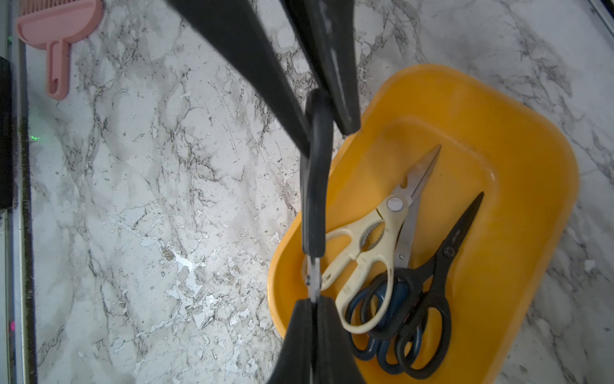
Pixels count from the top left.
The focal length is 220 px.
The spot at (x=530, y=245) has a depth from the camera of 166 mm.
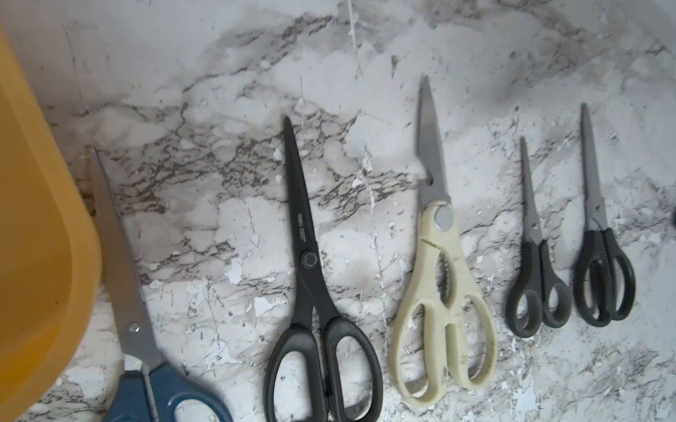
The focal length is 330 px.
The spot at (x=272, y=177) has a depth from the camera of 186 mm.
